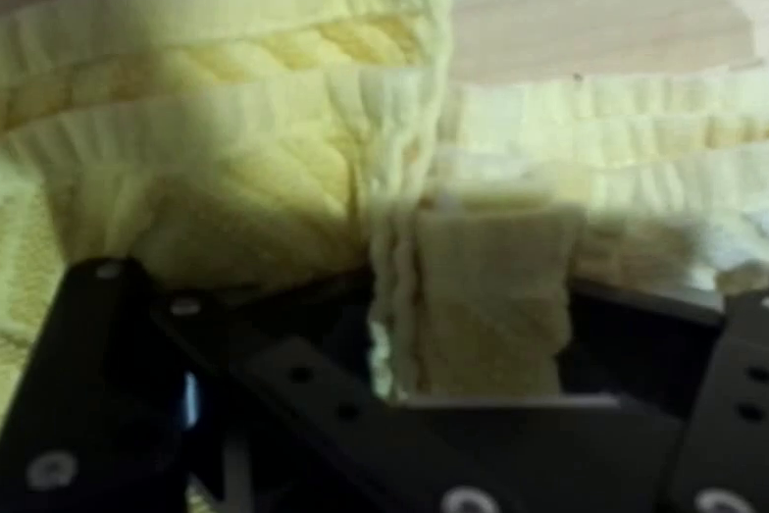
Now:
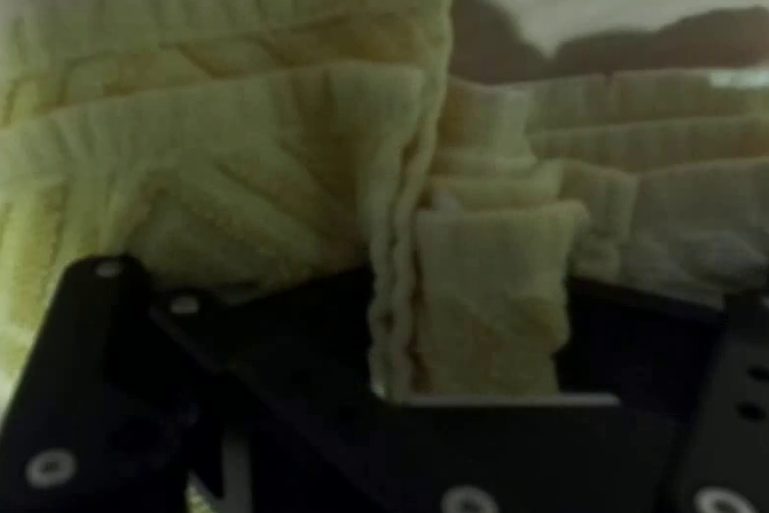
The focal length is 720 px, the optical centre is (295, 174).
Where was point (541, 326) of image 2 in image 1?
moved
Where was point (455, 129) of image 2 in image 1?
moved
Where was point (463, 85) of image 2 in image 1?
moved
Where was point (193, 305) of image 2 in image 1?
on the gripper
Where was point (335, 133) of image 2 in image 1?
moved
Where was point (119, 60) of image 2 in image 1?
moved
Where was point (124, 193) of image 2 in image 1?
moved
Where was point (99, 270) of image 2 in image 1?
on the gripper
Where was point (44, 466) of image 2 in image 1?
on the gripper
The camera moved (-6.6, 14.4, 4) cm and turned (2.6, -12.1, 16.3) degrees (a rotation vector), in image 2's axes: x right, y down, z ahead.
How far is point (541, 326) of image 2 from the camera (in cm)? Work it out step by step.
Match in image 1: it moved, so can't triangulate
Estimated depth ≈ 12.1 cm
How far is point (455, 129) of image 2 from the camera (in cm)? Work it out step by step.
Match in image 1: it moved, so can't triangulate
Estimated depth ≈ 14.2 cm
